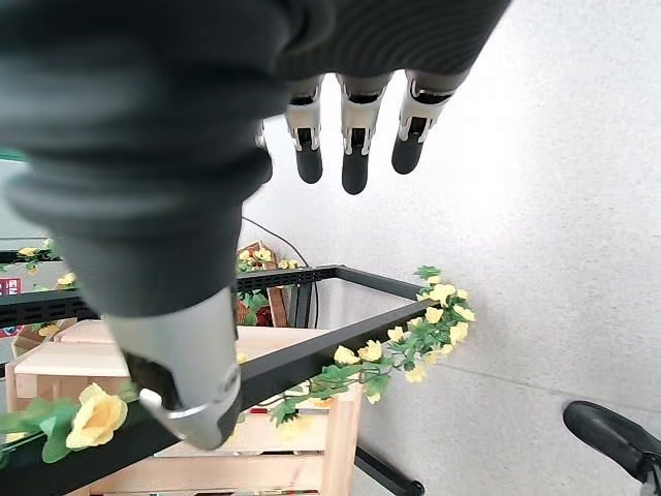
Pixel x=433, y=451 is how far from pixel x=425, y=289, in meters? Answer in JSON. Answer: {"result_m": 0.382}
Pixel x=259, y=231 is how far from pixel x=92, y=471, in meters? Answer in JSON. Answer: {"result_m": 0.991}
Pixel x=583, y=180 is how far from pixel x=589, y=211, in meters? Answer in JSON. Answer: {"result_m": 0.053}
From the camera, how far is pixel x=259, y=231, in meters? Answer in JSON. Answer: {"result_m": 1.159}
